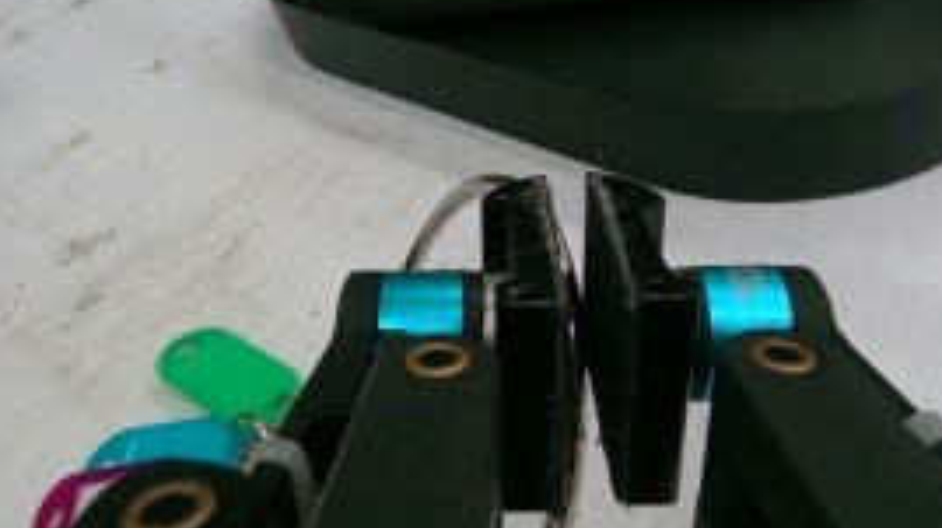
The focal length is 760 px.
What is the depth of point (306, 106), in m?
0.29
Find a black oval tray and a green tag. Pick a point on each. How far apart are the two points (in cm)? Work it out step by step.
Black oval tray: at (789, 85), depth ≈ 22.9 cm
Green tag: at (222, 372), depth ≈ 19.9 cm
Offset across the image ≈ 18.0 cm
Depth offset = 22.9 - 19.9 = 3.0 cm
Distance = √(offset across the image² + depth offset²) = √(18.0² + 3.0²) = 18.2 cm
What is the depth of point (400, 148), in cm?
25.5
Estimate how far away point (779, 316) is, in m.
0.09
